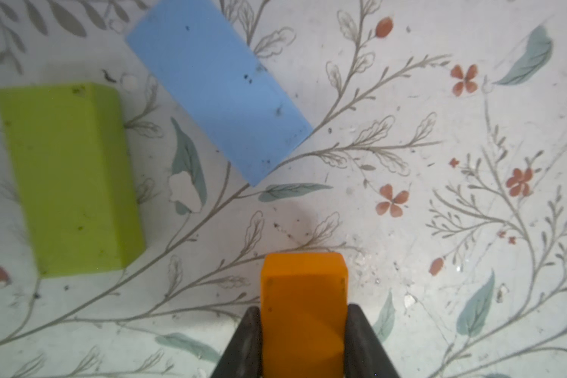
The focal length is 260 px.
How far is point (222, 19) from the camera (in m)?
0.081
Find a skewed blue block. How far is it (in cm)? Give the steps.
Position in the image: (217, 80)
Edges: (180, 104), (248, 46)
Span in the image = √((248 - 180)² + (104 - 46)²) = 89 px
Real span ≈ 2.9 cm
Depth = focal length × real span / span in the image = 260 × 2.9 / 89 = 8.5 cm
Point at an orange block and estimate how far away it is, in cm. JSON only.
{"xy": [303, 284], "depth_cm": 8.2}
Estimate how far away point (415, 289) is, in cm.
11.6
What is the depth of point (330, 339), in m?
0.084
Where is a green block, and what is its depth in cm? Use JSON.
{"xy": [70, 178], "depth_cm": 8.5}
